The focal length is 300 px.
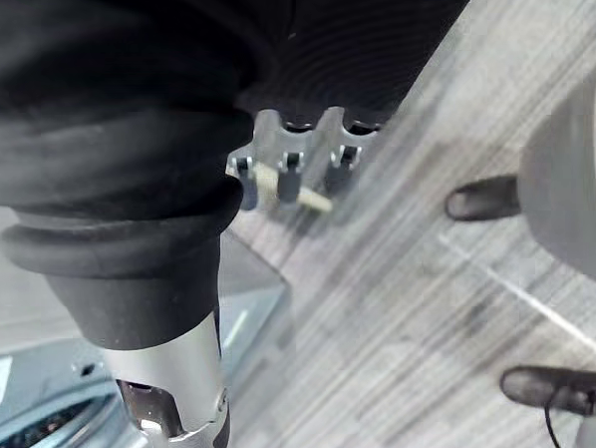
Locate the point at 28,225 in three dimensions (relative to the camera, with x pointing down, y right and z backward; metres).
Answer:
(0.000, -0.048, -0.051)

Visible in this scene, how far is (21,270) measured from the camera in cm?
34.5

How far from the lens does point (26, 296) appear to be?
0.324m

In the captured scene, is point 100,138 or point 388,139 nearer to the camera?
point 100,138

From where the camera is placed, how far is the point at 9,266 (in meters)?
0.342

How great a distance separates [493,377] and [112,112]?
2.225 ft

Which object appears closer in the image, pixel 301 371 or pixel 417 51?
pixel 417 51

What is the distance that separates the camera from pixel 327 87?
2.96 inches

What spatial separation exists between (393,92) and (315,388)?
710 millimetres

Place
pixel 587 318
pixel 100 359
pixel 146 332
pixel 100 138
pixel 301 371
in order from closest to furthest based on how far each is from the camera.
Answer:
pixel 100 138
pixel 146 332
pixel 100 359
pixel 587 318
pixel 301 371

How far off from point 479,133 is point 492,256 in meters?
0.214

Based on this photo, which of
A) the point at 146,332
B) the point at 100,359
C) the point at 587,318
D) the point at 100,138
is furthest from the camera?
the point at 587,318

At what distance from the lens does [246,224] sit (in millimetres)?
754

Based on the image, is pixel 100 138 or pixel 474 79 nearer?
pixel 100 138

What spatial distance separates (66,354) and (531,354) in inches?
26.63

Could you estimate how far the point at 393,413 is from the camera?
59.7 centimetres

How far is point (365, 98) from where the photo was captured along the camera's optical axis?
0.264 feet

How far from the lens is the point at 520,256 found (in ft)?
1.698

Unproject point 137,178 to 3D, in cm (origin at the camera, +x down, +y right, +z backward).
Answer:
(-0.7, -2.5, -4.6)

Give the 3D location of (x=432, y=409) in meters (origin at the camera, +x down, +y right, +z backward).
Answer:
(0.355, 0.255, -0.569)

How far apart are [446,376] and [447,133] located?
17.62 inches

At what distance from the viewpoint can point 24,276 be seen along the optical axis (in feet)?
1.122

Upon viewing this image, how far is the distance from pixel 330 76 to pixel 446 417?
0.686m
